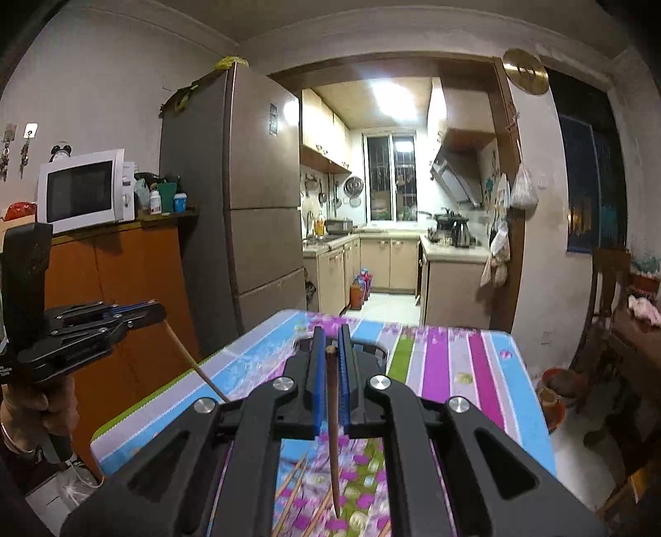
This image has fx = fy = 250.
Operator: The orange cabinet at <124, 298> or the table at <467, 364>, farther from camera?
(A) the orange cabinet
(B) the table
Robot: A
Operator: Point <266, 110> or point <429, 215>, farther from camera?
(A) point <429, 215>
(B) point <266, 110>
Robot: A
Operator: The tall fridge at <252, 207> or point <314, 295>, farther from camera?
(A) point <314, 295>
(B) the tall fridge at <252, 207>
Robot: A
